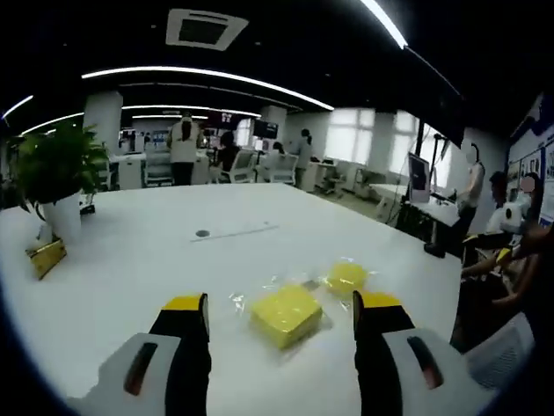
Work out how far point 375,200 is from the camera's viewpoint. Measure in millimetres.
About 4432 mm.
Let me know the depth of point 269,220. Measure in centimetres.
I'd estimate 63.7 cm.
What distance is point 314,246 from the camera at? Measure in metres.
Roughly 0.492 m.
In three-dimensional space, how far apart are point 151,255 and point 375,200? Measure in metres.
Around 4.997 m.
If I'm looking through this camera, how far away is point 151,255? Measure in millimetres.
344 mm or so.
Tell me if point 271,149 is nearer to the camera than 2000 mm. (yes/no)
No.
